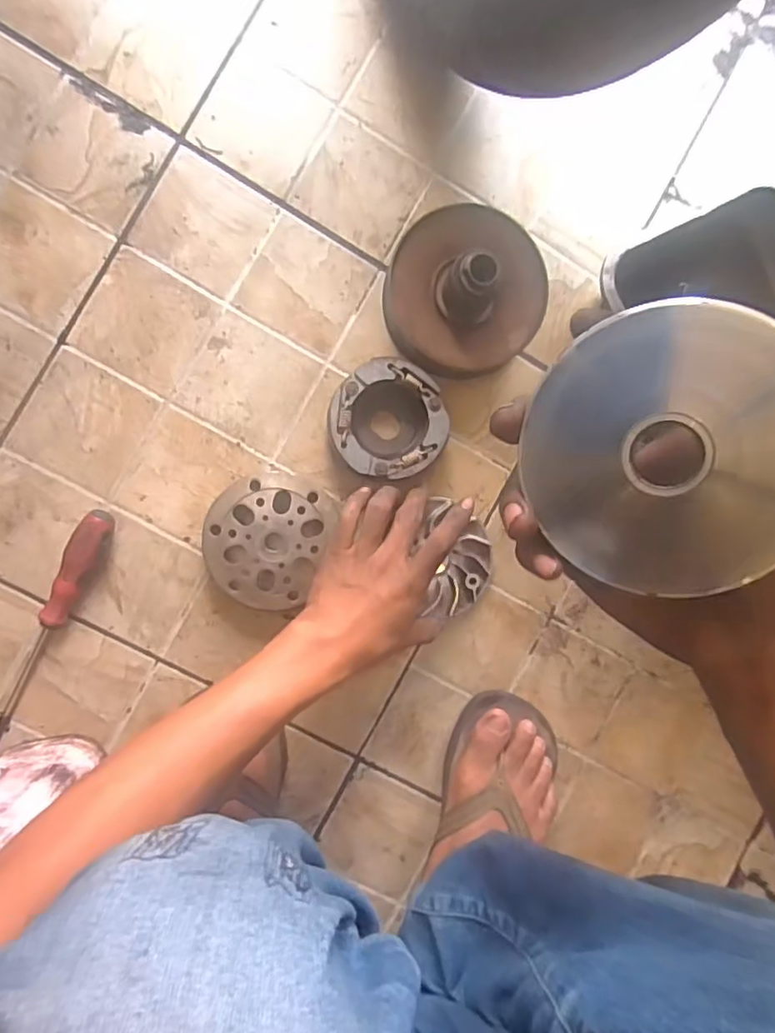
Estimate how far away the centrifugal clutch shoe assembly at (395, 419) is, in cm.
52.3
